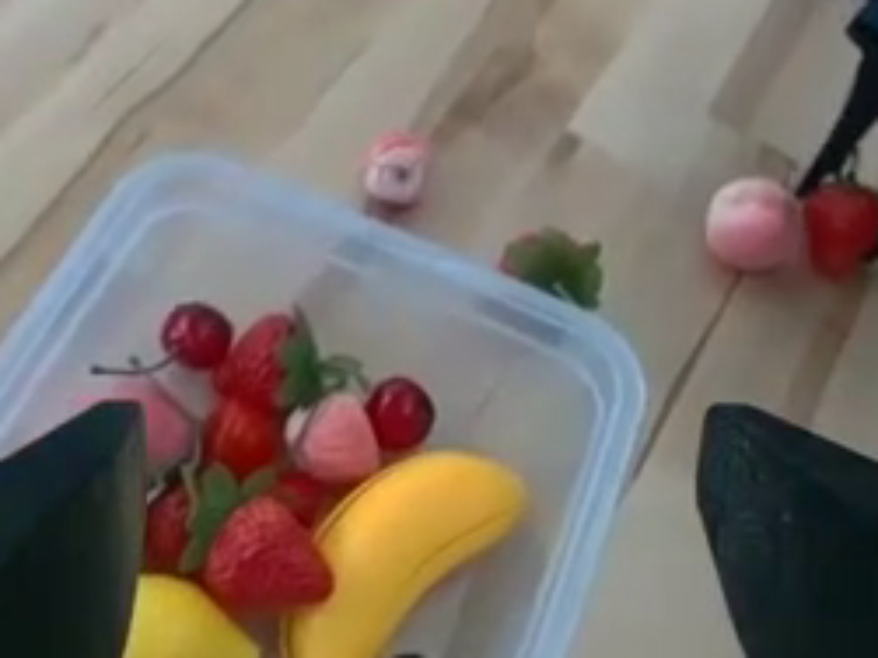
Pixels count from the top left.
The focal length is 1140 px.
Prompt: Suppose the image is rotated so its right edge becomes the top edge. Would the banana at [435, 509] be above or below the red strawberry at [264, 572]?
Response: above

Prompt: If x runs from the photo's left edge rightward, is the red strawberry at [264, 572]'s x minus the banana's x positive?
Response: no

